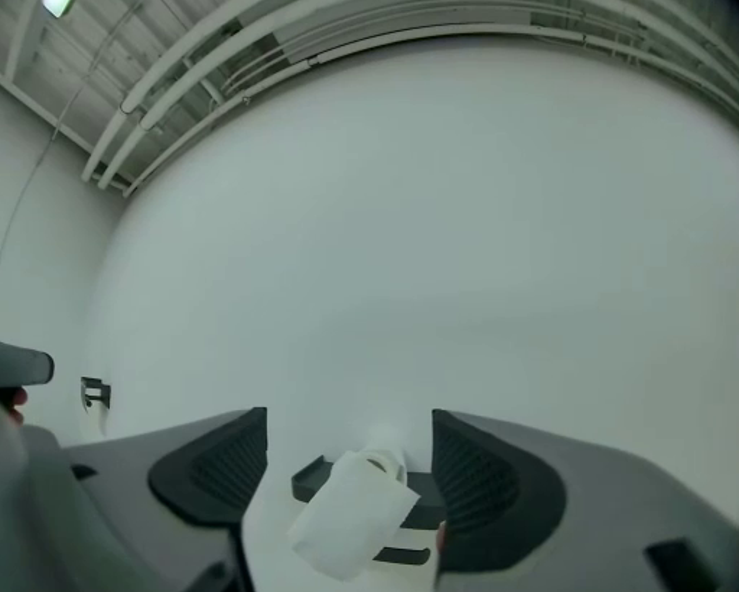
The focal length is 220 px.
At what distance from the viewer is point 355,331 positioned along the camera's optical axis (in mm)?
320

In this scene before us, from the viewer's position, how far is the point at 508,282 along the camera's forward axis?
293 mm

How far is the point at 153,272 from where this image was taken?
567mm

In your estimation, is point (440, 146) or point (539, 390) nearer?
point (539, 390)

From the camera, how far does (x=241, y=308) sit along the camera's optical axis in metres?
0.390

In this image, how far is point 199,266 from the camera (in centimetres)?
48.1

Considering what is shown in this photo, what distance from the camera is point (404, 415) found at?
0.263 metres

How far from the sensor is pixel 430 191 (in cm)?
37.9

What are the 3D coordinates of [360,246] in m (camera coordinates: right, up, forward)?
(-0.015, 0.086, 0.372)

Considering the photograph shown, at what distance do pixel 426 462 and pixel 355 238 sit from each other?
35.9cm

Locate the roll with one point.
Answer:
[351, 514]

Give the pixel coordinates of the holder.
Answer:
(409, 490)

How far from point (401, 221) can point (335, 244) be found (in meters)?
0.124

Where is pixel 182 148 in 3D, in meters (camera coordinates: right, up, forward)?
(-1.286, 1.086, 1.052)

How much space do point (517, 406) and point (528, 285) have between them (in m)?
0.167

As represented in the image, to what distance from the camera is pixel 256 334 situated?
0.361 m

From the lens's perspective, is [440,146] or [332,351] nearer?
[332,351]

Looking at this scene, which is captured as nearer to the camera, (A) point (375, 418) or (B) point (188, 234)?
(A) point (375, 418)

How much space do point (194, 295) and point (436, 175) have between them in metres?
0.618
